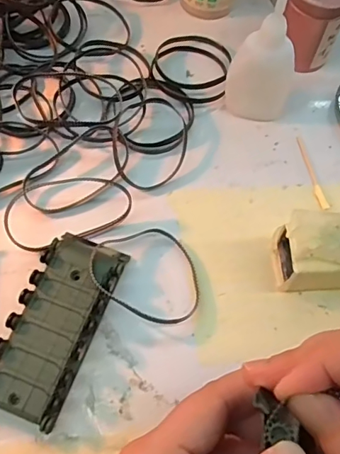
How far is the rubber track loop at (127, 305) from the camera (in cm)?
27.0
